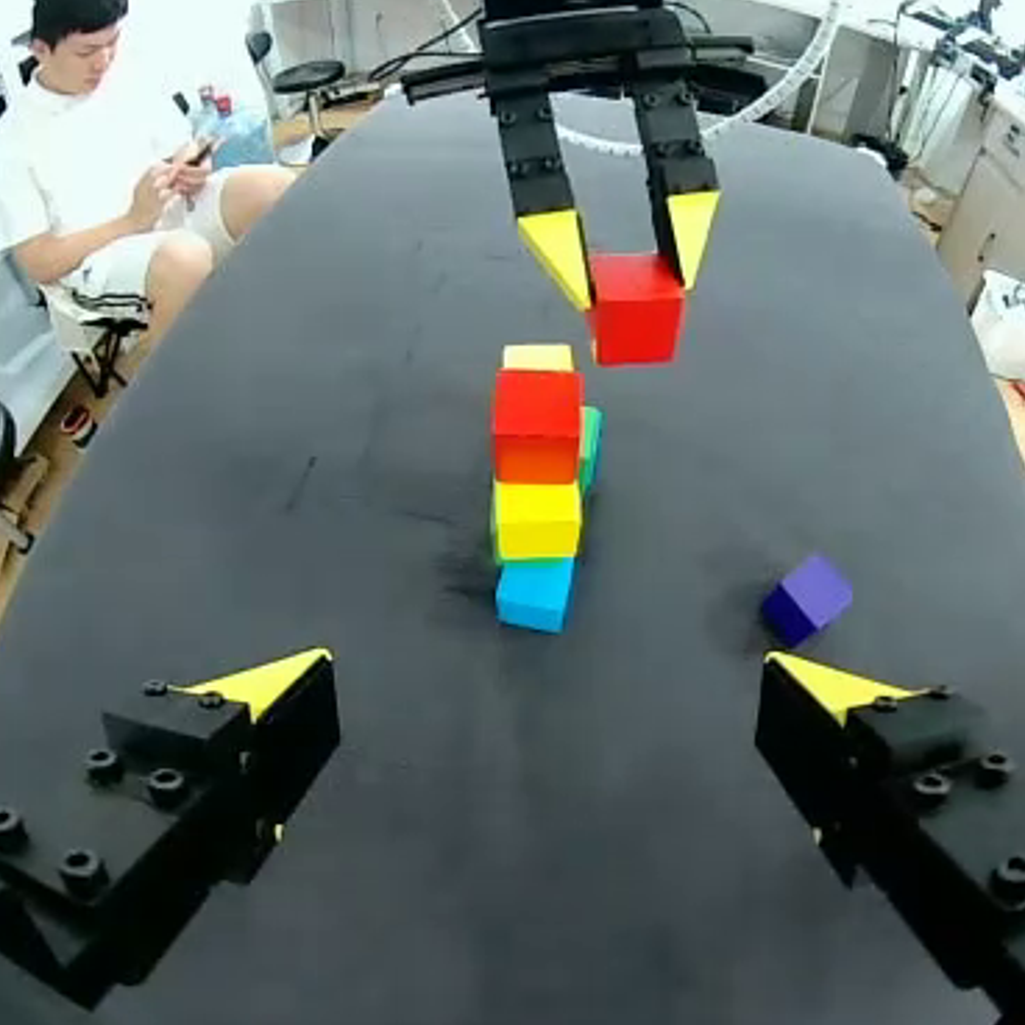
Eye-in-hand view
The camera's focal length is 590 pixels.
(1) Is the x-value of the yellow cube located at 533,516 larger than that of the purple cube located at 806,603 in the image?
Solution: no
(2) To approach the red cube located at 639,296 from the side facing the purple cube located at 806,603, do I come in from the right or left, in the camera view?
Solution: right
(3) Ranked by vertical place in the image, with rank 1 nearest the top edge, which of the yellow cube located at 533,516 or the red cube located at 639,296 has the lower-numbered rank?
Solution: the red cube
